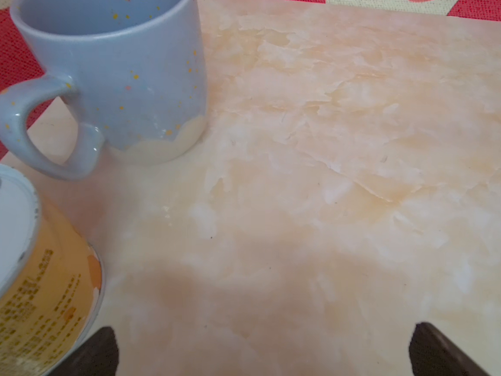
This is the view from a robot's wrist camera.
TCP to the mug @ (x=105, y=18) along tool axis (inches):
6
the mug lateral side relative to the gripper:
left
the mug above/below tool axis (wrist cam) (inches):
3 up
